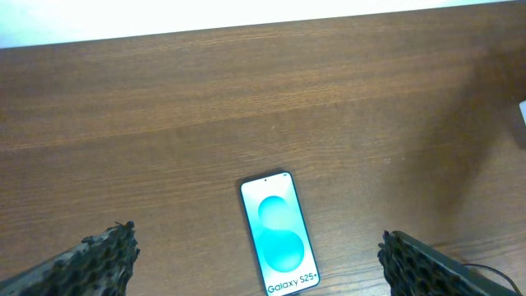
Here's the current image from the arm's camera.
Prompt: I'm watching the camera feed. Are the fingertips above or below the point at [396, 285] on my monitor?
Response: Above.

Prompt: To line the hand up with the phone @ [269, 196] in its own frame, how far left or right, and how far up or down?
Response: Right: 0.8cm; down: 14.9cm.

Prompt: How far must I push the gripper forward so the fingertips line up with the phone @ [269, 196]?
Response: 23.2cm.

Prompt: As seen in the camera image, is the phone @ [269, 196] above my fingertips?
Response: Yes.

